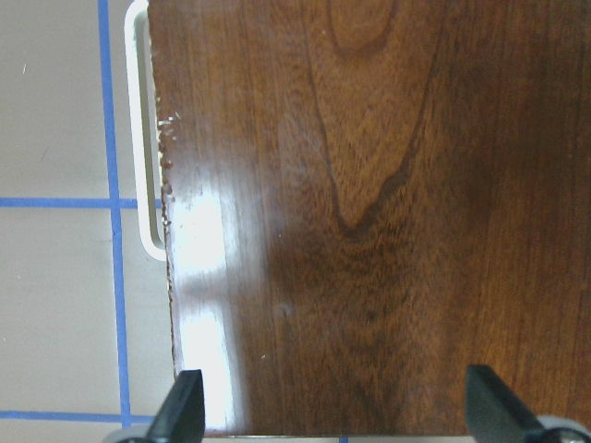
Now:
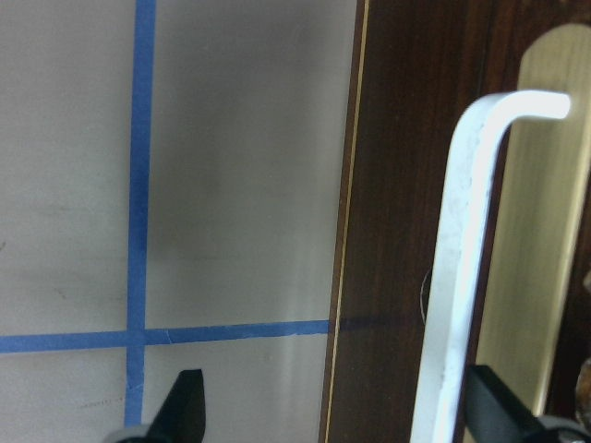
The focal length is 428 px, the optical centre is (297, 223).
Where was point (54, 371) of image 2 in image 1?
[75, 220]
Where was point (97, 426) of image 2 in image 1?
[98, 256]
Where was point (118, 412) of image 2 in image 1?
[109, 248]
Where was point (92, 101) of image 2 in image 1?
[83, 69]
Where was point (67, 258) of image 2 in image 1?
[77, 155]
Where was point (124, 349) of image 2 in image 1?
[109, 209]
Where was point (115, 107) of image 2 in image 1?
[94, 71]
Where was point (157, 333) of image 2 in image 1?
[126, 201]
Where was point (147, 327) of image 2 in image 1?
[120, 197]
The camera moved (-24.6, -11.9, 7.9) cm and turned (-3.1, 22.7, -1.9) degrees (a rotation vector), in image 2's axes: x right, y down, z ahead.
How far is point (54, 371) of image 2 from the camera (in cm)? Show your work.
Same point in image 1: (75, 220)
Lens distortion: small
Corrected for the turn = (75, 220) rotated by (3.1, -22.7, 1.9) degrees = (-216, 177)
Disparity in x = -216 - 54 = -270 px
Pixels from centre = -216 - 297 = -513 px
Depth = (focal length * move right - pixels from centre * move ahead) / disparity = (428 * (-24.6) - (-513) * 7.9) / (-270) = (-10528.8 - (-4052.7)) / (-270) = -6476.1 / (-270) = 24.0 cm
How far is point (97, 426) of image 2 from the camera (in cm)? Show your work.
Same point in image 1: (98, 256)
Lens distortion: small
Corrected for the turn = (98, 256) rotated by (3.1, -22.7, 1.9) degrees = (-172, 227)
Disparity in x = -172 - 97 = -269 px
Pixels from centre = -172 - 297 = -469 px
Depth = (focal length * move right - pixels from centre * move ahead) / disparity = (428 * (-24.6) - (-469) * 7.9) / (-269) = (-10528.8 - (-3705.1)) / (-269) = -6823.7 / (-269) = 25.4 cm
